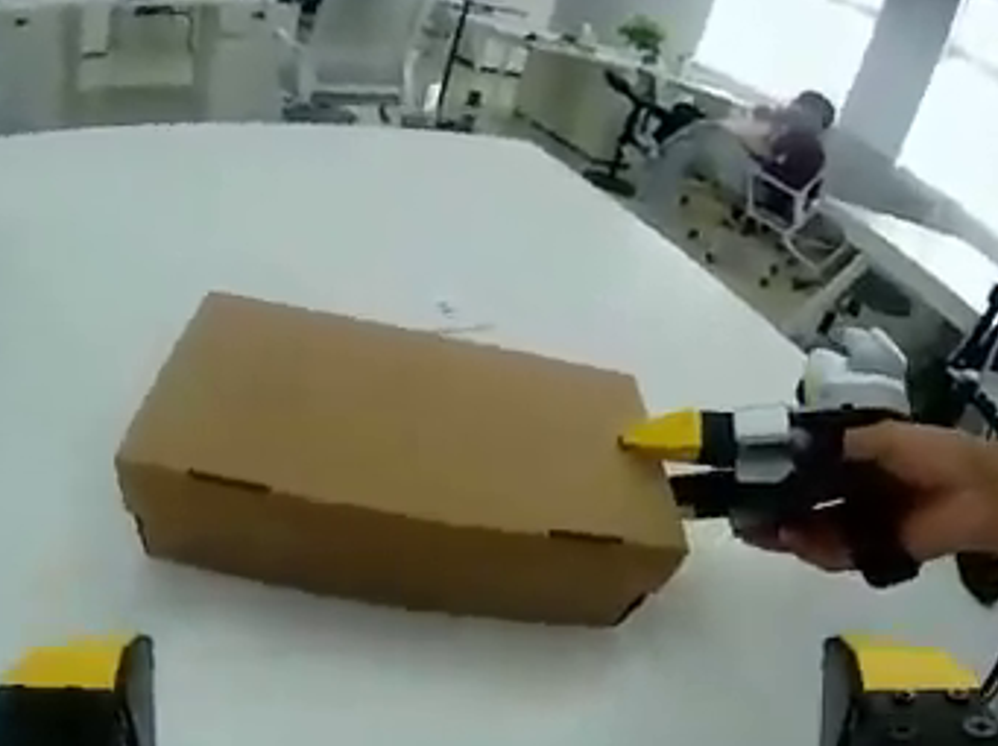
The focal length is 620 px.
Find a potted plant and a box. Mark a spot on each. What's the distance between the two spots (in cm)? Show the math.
Potted plant: at (639, 30), depth ≈ 438.3 cm
Box: at (314, 451), depth ≈ 30.4 cm
Gap across the image ≈ 321.9 cm
Depth gap = 438.3 − 30.4 = 407.9 cm
Straight-line distance = √(gap across the image² + depth gap²) = √(321.9² + 407.9²) = 519.6 cm
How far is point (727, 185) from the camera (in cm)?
307.1
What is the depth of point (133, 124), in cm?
273.4
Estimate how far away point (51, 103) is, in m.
2.238
